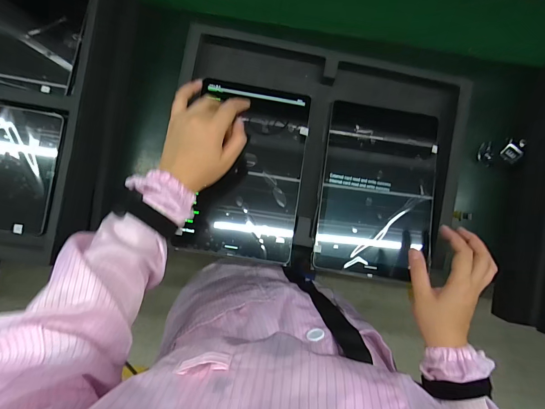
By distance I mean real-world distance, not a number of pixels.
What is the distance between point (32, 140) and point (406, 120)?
1.788 feet

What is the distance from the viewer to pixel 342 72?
0.485 meters

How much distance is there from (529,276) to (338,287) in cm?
94.4

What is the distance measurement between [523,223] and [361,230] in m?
0.288

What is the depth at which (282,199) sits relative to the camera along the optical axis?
0.447 metres

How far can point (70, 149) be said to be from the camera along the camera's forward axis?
1.360 feet

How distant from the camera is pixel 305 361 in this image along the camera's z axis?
201 millimetres

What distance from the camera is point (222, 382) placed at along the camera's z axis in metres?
0.181

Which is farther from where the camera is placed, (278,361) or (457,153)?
(457,153)

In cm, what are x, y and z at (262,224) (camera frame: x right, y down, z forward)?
(-1.4, 2.9, 44.2)

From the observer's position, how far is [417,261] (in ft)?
1.258

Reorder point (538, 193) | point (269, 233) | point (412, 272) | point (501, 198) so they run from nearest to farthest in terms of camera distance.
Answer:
point (412, 272) → point (269, 233) → point (538, 193) → point (501, 198)

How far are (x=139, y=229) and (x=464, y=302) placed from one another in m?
0.371

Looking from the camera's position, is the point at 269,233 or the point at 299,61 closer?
the point at 269,233

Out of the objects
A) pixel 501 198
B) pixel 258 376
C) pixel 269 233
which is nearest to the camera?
pixel 258 376

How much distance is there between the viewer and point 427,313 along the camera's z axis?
0.366 meters

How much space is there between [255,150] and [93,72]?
0.248 meters

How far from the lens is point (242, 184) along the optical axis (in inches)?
17.57

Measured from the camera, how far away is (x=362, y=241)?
0.446m

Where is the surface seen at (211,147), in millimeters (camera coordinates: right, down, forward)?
(-69, -64, 349)

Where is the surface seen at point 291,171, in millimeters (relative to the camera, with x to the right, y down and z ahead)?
(28, -48, 456)

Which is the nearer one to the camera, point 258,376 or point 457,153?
point 258,376

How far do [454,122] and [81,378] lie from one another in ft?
1.772
